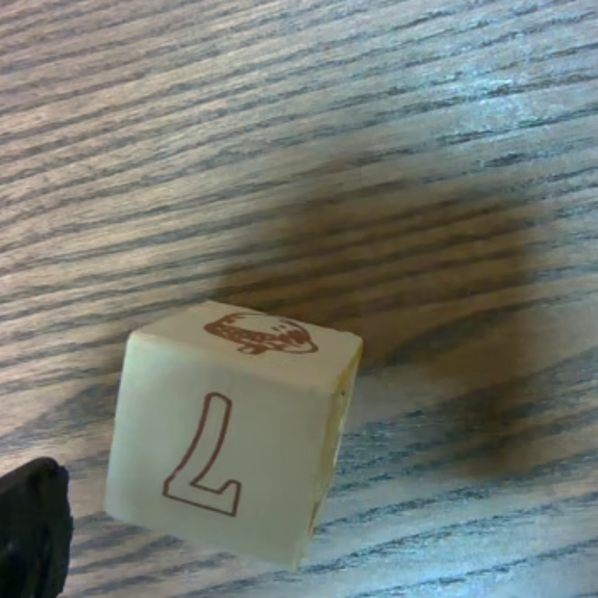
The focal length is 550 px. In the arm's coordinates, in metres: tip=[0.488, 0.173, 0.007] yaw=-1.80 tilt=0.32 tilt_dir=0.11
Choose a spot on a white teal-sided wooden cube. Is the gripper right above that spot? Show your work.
White teal-sided wooden cube: pixel (237, 375)
Spot straight below the gripper: (362, 463)
Offset right in the picture ≈ -0.015 m
Offset up in the picture ≈ 0.025 m
Picture right, in the arm's axes = (cos(yaw), sin(yaw)) = (cos(-1.80), sin(-1.80)) = (-0.227, -0.974)
Picture up, in the arm's axes = (-sin(yaw), cos(yaw)) = (0.974, -0.227)
Move = offset right × picture right + offset up × picture up = -0.015 × (-0.227, -0.974) + 0.025 × (0.974, -0.227) = (0.028, 0.009) m
New position = tip + move = (0.488, 0.173) + (0.028, 0.009) = (0.516, 0.182) m
Distance to move = √(0.028² + 0.009²) = 0.029 m
Lined up (within 0.02 m)? 0.029 ≥ 0.02, so no
